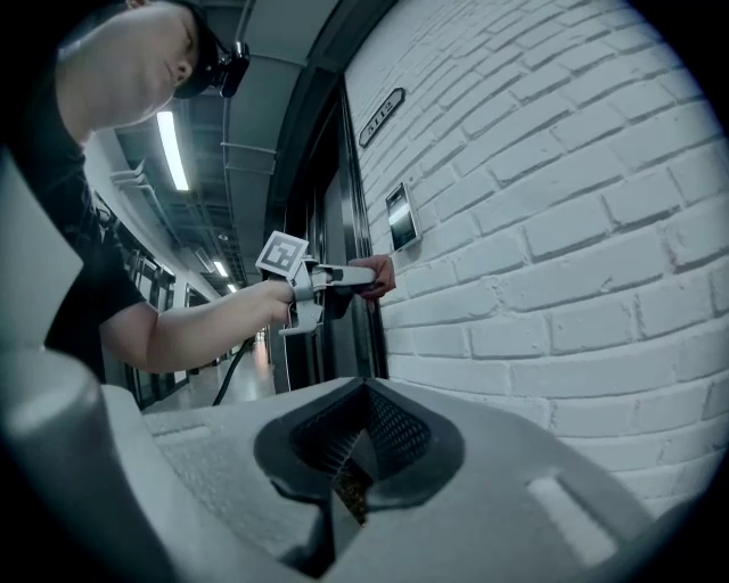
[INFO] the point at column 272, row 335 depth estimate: 210 cm
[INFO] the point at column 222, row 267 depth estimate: 392 cm
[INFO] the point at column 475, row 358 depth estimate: 25 cm
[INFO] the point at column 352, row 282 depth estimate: 28 cm
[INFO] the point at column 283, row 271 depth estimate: 24 cm
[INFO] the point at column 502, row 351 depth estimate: 21 cm
